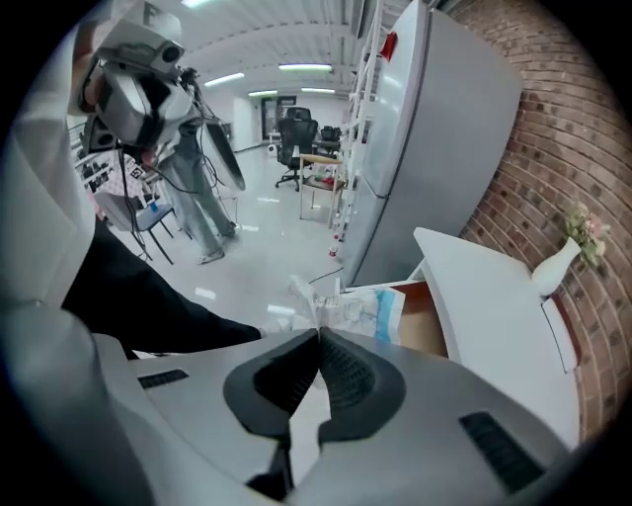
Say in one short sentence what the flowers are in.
The flowers are in the white vase.
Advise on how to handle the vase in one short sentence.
Grip it gently around the body and keep it upright so it doesn't break or spill its flowers.
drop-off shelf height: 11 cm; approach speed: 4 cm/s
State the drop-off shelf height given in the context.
11 cm
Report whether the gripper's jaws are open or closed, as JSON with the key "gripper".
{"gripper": "closed"}
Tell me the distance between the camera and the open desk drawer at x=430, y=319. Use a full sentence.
The depth at the open desk drawer at x=430, y=319 is 38.3 cm.
